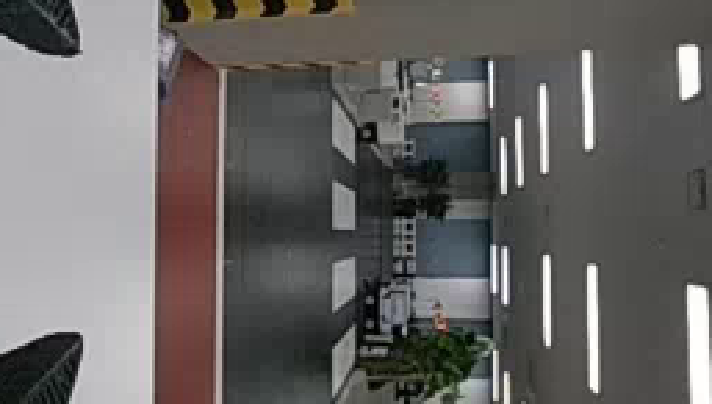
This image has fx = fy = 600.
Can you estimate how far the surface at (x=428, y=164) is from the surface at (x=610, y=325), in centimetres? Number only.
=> 477.8
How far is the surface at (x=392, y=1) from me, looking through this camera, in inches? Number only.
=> 86.5
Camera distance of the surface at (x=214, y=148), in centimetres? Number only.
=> 312.7
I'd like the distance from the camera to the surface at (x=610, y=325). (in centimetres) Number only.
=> 572.7
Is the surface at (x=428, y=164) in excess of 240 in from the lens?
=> yep
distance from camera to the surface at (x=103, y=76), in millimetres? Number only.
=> 477
